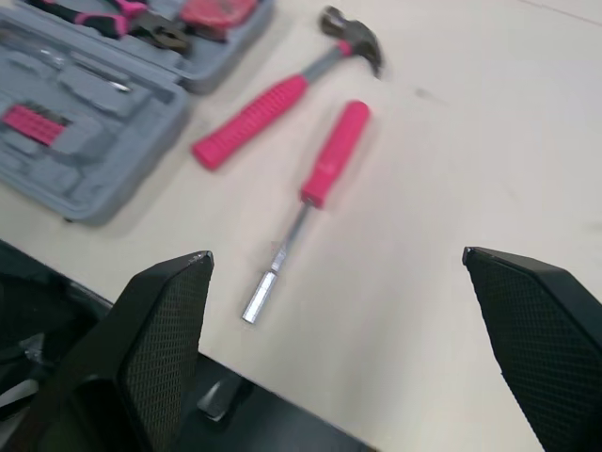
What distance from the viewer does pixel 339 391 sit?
0.203 metres

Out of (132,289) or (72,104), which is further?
(72,104)

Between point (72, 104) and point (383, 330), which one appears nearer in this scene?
point (383, 330)

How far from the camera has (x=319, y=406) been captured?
201 mm

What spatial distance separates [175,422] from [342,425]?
0.150 m

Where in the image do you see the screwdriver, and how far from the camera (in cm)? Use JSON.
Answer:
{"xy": [324, 169], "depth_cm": 24.5}

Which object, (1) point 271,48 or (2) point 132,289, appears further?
(1) point 271,48

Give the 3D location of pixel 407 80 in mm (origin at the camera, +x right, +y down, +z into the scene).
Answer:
(85, -116, 294)

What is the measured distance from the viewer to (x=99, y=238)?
0.237m

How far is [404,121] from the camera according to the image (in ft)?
0.910

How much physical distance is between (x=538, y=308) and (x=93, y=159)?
267 millimetres

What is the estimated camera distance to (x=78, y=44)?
0.279 metres

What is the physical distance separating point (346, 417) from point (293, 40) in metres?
0.284

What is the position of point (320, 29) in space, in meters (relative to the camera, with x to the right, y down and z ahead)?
(0.015, -0.168, 0.313)

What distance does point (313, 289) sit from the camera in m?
0.226

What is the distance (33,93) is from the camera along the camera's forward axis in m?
0.272

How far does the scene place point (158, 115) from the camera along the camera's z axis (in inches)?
10.56

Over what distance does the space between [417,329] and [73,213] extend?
0.220 metres
